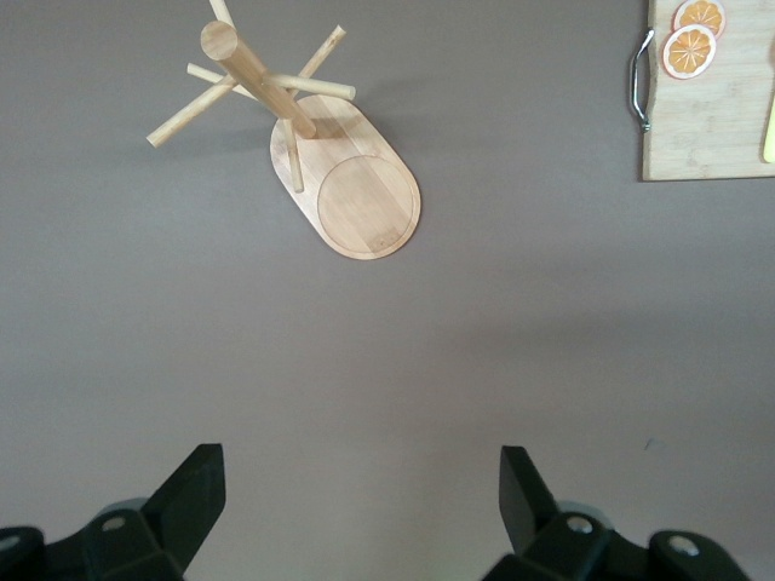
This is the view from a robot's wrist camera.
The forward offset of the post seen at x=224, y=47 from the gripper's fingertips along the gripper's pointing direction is 15.2 centimetres.
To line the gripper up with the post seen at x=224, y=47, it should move 9.7 centimetres to the left and 20.8 centimetres up.
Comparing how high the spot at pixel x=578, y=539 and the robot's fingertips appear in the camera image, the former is lower.
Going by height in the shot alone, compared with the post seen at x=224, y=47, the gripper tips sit lower.
